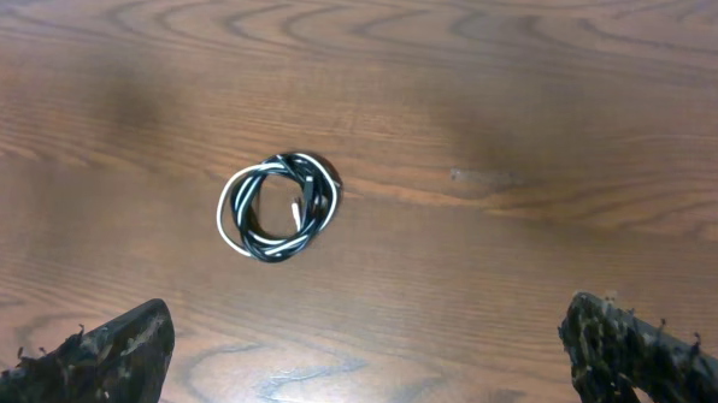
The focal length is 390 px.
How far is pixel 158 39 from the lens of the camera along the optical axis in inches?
22.70

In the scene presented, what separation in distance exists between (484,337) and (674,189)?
271 mm

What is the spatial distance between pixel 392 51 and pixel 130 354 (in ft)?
1.685

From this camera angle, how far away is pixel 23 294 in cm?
47.6

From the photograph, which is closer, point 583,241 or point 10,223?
point 583,241

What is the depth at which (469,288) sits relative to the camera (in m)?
0.423

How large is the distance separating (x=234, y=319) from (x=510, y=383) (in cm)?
29.9

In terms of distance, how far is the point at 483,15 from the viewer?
20.82 inches

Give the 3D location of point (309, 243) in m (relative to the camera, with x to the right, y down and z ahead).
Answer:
(-0.058, 0.049, 0.457)

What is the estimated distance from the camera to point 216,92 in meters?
0.537

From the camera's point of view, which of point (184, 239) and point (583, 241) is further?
point (184, 239)

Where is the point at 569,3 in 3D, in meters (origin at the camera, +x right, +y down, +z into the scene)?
(0.285, -0.269, 0.520)

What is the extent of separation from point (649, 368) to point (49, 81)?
0.749 m

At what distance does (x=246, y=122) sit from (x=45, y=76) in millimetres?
337

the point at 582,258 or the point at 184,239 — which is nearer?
the point at 582,258

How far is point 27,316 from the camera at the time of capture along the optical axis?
467mm

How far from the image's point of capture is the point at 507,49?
19.98 inches

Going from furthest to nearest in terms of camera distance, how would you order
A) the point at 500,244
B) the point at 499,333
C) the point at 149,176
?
1. the point at 149,176
2. the point at 500,244
3. the point at 499,333

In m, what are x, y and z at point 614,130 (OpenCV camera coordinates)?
(0.304, -0.084, 0.458)

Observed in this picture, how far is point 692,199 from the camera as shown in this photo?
42.5cm

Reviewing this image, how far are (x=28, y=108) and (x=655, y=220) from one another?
0.832 m

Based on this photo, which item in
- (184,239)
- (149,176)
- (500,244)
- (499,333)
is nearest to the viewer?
(499,333)

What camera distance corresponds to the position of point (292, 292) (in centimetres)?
44.2
